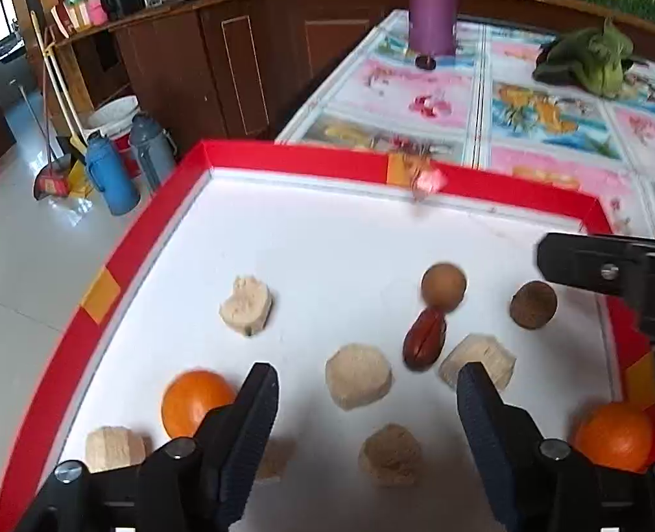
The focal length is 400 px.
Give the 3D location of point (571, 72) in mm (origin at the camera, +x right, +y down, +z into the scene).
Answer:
(274, -226, 356)

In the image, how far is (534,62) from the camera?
1.396 feet

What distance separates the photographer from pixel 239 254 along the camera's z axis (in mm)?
221

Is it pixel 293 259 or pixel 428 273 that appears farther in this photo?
pixel 293 259

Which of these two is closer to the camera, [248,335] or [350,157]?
[248,335]

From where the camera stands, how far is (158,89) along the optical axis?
1.39 meters

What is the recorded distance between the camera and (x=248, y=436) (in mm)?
94

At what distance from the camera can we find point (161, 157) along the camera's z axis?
4.784ft

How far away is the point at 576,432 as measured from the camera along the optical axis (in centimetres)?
13.8

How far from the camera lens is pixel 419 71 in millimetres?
408

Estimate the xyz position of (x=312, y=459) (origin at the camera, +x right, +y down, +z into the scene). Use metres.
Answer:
(-0.007, 0.076, 0.145)

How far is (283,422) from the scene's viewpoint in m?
0.16

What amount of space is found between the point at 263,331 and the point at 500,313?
117 millimetres

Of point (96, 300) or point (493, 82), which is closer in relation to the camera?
point (96, 300)

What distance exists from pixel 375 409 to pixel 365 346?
2.7cm

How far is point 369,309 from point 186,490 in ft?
0.44

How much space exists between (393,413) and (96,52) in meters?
2.12
